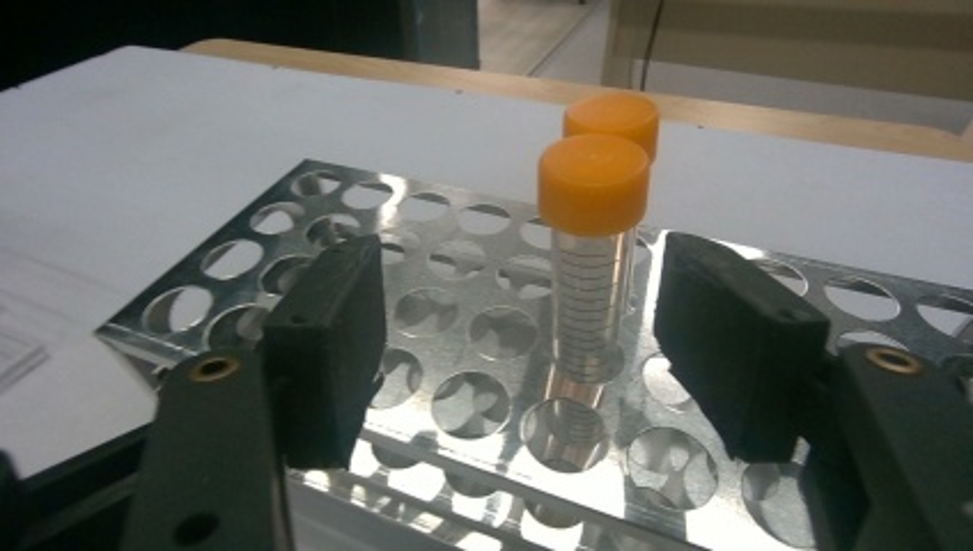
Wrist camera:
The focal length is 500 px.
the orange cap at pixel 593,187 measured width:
0.019 meters
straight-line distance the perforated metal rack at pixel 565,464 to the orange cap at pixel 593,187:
0.060 meters
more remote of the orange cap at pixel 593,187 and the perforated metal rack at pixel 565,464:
the perforated metal rack
